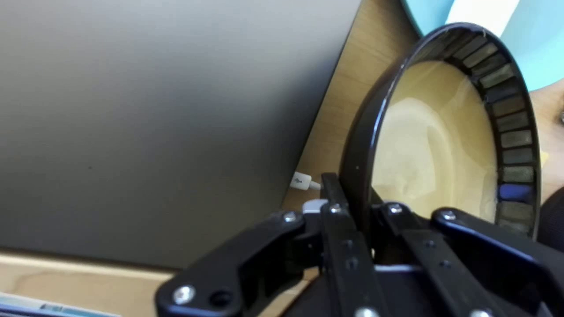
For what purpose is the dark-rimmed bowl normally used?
Holding or serving food

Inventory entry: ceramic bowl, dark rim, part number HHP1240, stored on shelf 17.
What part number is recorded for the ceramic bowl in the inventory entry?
The recorded part number is HHP1240.

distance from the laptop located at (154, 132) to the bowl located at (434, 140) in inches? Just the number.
6.9

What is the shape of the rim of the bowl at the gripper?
Round

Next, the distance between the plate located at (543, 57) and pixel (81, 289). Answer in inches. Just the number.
15.3

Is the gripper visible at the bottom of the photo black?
Yes, the gripper is black.

